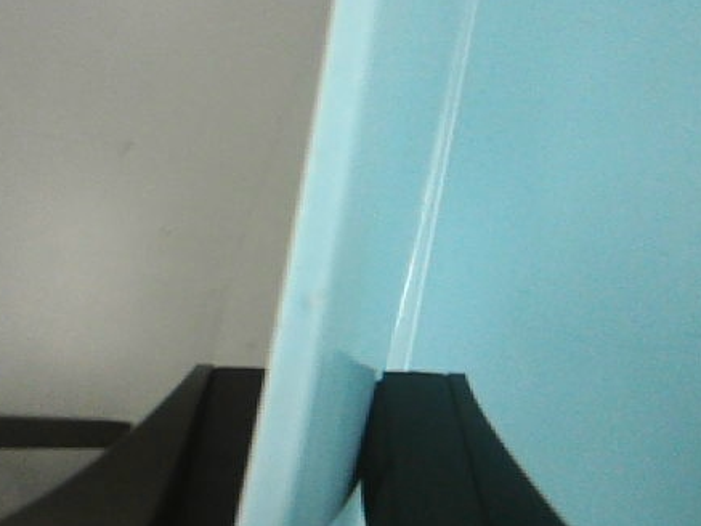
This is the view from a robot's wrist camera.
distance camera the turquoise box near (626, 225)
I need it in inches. About 7.9 in from the camera.
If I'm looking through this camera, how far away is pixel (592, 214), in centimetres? 20.1 cm or so.
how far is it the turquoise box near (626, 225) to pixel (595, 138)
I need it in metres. Close to 0.023 m.
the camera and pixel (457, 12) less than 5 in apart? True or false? false
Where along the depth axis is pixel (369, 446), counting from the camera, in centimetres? Roughly 10.4 cm from the viewpoint.
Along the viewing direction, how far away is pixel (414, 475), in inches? Maybe 3.6 in.
